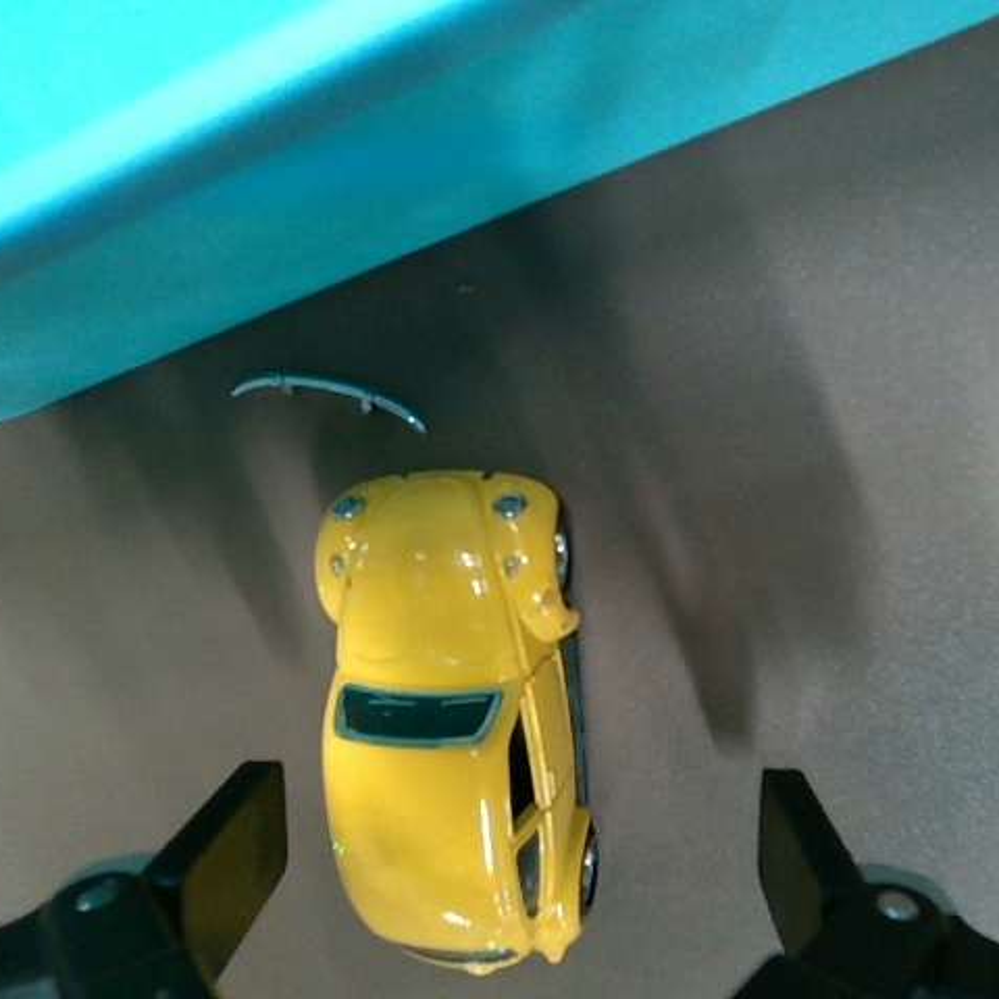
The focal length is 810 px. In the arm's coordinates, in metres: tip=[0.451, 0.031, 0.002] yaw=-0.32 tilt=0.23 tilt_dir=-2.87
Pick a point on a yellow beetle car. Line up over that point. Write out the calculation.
Yellow beetle car: at (454, 764)
Where the gripper would land: (524, 813)
Gap right in the image: about -0.006 m
Gap up in the image: about 0.024 m
Image right, in the arm's axes = (cos(yaw), sin(yaw)) = (cos(-0.32), sin(-0.32)) = (0.949, -0.315)
Image up, in the arm's axes = (-sin(yaw), cos(yaw)) = (0.315, 0.949)
Move = gap right * image right + gap up * image up = -0.006 * (0.949, -0.315) + 0.024 * (0.315, 0.949) = (0.002, 0.025) m
Goal = tip + move = (0.451, 0.031) + (0.002, 0.025) = (0.453, 0.056) m
Length of the move = sqrt(0.002^2 + 0.025^2) = 0.025 m
Lined up before moving (within 0.02 m)? 0.025 >= 0.02, so no
